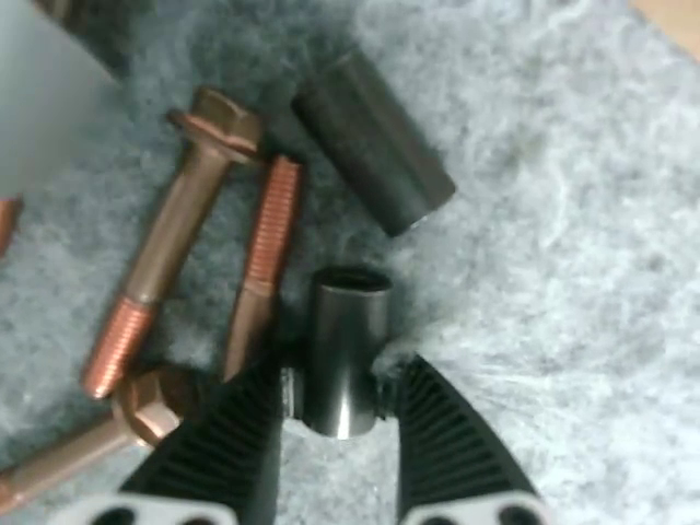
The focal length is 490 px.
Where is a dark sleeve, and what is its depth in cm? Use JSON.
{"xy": [347, 322], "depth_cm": 10.3}
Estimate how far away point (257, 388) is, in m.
0.10
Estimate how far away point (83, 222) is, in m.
0.11
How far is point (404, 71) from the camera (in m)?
0.11
